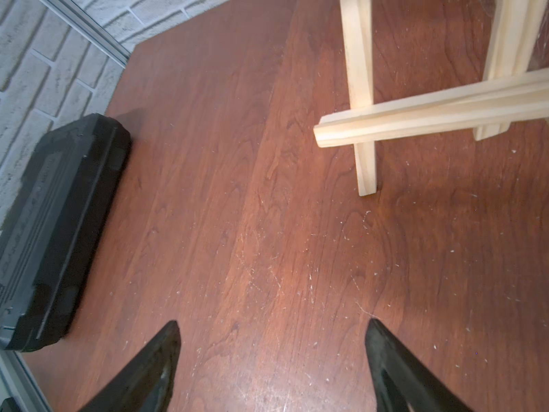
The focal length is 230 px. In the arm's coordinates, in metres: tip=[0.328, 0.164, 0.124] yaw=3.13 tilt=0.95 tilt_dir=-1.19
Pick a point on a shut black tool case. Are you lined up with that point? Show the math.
Shut black tool case: pixel (47, 228)
Where the gripper would land if it went straight down: (341, 319)
Error right in the picture ≈ -0.427 m
Error up in the picture ≈ 0.109 m
Picture right, in the arm's axes = (cos(yaw), sin(yaw)) = (cos(3.13), sin(3.13)) = (-1.000, 0.012)
Picture up, in the arm's axes = (-sin(yaw), cos(yaw)) = (-0.012, -1.000)
Move = error right × picture right + error up × picture up = -0.427 × (-1.000, 0.012) + 0.109 × (-0.012, -1.000) = (0.426, -0.114) m
Target = tip + move = (0.328, 0.164) + (0.426, -0.114) = (0.754, 0.050) m
Distance to move = √(0.426² + (-0.114)²) = 0.441 m
Lined up (within 0.02 m)? 0.441 ≥ 0.02, so no
